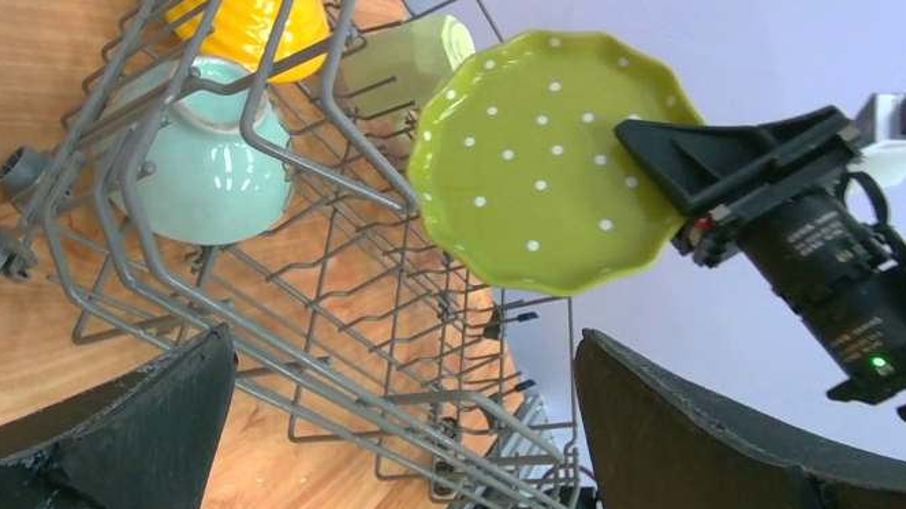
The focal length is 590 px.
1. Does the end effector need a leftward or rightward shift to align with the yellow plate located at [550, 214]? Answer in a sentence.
The yellow plate located at [550, 214] lies to the gripper's right.
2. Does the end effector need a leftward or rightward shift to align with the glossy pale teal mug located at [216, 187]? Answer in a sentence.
The glossy pale teal mug located at [216, 187] lies to the gripper's left.
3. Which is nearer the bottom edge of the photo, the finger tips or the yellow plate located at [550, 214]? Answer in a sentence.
The finger tips are nearer the bottom of the photo than the yellow plate located at [550, 214].
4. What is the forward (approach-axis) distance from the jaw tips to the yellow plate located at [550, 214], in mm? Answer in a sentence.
The axial distance from the jaws to the yellow plate located at [550, 214] is 195 mm.
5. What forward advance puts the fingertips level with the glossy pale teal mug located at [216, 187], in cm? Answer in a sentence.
In the pointing direction, the distance still to close between the jaws and the glossy pale teal mug located at [216, 187] is 15.2 cm.
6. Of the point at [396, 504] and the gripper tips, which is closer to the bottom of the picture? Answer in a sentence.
The point at [396, 504] is closer to the bottom edge than the gripper tips.
